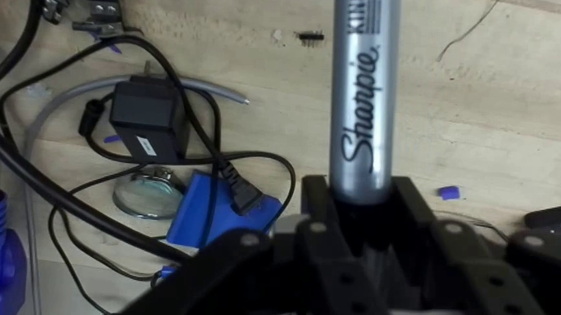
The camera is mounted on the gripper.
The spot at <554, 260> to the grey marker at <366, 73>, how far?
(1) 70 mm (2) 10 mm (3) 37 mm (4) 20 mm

1

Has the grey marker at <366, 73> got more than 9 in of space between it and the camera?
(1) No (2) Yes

1

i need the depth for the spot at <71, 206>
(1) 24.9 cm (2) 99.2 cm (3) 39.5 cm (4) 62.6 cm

1

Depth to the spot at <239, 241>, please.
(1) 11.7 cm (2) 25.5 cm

1

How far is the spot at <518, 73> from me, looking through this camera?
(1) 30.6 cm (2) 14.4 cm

1

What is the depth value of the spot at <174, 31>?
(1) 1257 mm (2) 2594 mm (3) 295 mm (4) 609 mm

3

